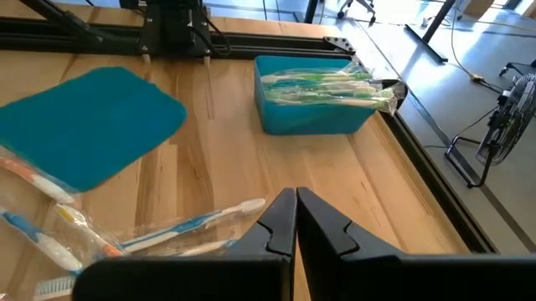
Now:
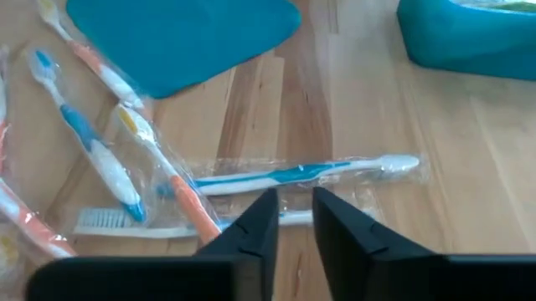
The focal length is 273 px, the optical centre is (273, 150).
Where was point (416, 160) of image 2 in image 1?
[263, 200]
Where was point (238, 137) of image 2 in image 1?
[148, 208]
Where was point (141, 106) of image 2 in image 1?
[73, 201]
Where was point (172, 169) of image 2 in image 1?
[103, 240]
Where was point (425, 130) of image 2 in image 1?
[273, 178]
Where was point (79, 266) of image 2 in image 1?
on the gripper
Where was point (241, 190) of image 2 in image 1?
[153, 243]
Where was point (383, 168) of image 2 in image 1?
[243, 210]
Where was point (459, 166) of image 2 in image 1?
hidden
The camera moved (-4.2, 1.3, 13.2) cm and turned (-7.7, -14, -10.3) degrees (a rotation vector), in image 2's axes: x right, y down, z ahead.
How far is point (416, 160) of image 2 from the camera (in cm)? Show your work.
Match in image 1: (263, 200)
Lens distortion: small
Corrected for the turn = (263, 200) rotated by (7.7, 14, 10.3) degrees = (324, 167)
Parallax in x = 324 - 416 = -92 px
Pixels from centre = 324 - 273 = 51 px
Depth = (focal length · move right - pixels from centre · move ahead) / parallax = (273 · (-4.2) - 51 · 13.2) / (-92) = (-1146.6 - 673.2) / (-92) = -1819.8 / (-92) = 19.8 cm
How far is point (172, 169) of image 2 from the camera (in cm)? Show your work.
Match in image 1: (103, 240)
Lens distortion: small
Corrected for the turn = (103, 240) rotated by (7.7, 14, 10.3) degrees = (179, 172)
Parallax in x = 179 - 172 = 7 px, too small to triangulate
Depth by eye ≈ 18.7 cm
